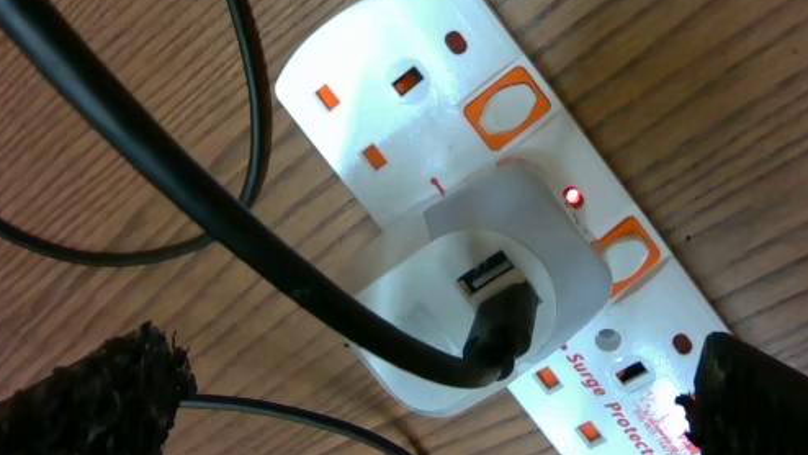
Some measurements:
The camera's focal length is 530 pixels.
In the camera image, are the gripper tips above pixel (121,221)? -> no
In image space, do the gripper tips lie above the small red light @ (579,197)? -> no
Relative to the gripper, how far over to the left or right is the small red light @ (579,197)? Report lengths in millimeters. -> 39 right
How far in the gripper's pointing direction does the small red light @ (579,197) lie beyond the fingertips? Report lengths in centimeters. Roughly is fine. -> 6
